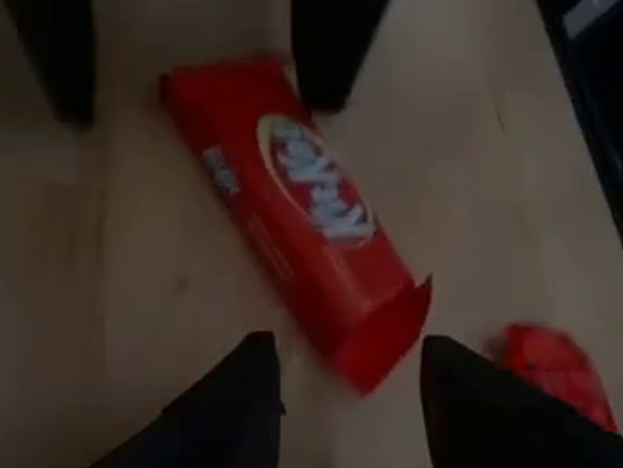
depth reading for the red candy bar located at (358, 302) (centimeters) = 12.9
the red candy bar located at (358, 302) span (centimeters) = 7.6
